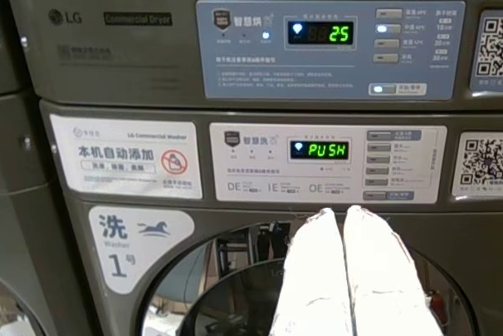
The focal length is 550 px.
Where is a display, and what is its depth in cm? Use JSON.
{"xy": [307, 32], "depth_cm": 58.2}
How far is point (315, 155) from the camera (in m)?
0.662
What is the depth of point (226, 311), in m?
0.823
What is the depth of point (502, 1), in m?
0.564
